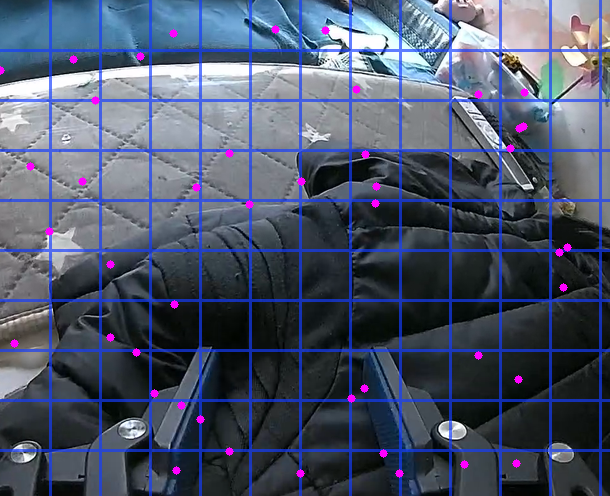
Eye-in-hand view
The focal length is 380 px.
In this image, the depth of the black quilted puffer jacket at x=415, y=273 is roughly 16.2cm.
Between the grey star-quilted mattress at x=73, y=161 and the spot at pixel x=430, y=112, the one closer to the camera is the grey star-quilted mattress at x=73, y=161.
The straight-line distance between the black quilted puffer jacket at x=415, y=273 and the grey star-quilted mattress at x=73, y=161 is 22.1cm.
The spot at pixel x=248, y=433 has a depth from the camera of 12.3cm.
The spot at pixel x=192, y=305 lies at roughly 13.1cm from the camera.
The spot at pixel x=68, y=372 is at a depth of 11.0cm.
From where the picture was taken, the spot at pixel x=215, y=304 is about 13.5cm away.
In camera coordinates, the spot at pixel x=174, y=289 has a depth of 13.1cm.
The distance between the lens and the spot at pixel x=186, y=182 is 24.3cm.
